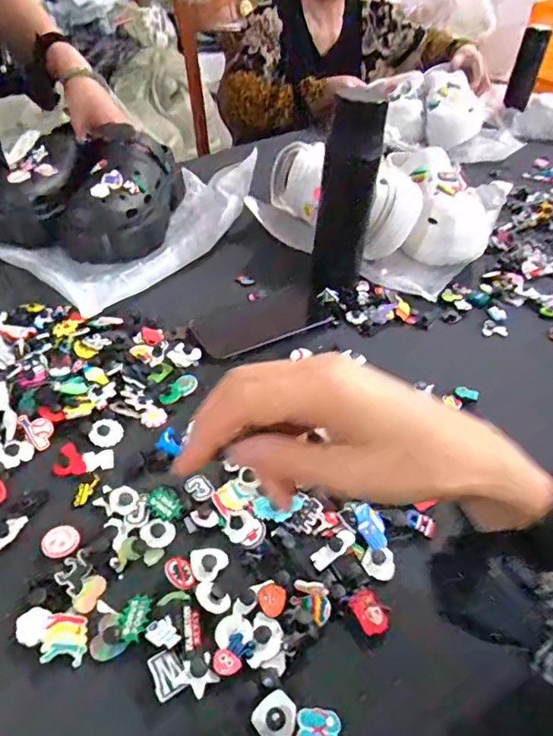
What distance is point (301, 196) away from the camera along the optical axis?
0.720 meters

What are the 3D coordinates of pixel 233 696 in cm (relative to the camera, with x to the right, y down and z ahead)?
(-2.7, 20.6, 32.6)

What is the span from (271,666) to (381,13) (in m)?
1.407

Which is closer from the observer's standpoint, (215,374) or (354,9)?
(215,374)

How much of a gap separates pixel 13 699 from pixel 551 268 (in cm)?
79.5

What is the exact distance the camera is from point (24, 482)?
0.432 meters

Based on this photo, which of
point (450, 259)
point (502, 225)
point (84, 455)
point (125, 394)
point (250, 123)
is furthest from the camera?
point (250, 123)

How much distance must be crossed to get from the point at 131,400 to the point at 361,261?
35.7 centimetres

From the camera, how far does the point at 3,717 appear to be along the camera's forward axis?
316 millimetres

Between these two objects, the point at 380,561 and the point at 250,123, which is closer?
the point at 380,561

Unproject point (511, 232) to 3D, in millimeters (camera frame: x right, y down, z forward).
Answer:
(383, -221, 850)

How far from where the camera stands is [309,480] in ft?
0.767

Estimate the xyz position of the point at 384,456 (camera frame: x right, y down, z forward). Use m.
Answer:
(0.047, 0.038, 0.224)

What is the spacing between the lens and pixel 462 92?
1.054 meters

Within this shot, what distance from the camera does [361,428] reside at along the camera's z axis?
0.225 meters

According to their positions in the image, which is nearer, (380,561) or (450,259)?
(380,561)

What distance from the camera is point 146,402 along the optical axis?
1.672 ft

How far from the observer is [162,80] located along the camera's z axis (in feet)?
8.224

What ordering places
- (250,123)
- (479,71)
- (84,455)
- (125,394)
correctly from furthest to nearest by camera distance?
(250,123), (479,71), (125,394), (84,455)

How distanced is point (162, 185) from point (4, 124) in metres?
0.854

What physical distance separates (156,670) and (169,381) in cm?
27.6

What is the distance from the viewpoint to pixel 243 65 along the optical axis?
1208 millimetres

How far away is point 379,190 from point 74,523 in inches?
20.11
